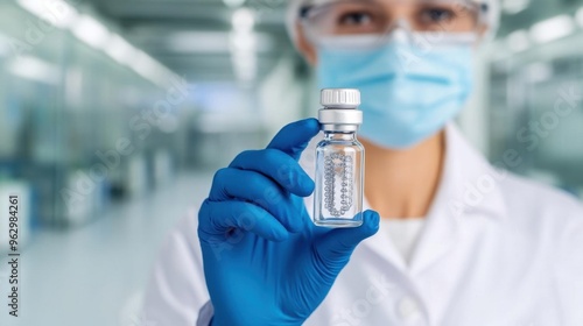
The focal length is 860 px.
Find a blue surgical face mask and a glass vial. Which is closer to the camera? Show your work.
Blue surgical face mask: pixel (400, 86), depth ≈ 70.2 cm
Glass vial: pixel (339, 161), depth ≈ 54.0 cm
Comparison: 54.0 < 70.2
Answer: glass vial
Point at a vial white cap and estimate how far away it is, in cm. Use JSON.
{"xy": [341, 98], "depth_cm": 48.6}
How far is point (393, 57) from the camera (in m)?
0.689
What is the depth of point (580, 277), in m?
0.642
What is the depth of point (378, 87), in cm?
70.7
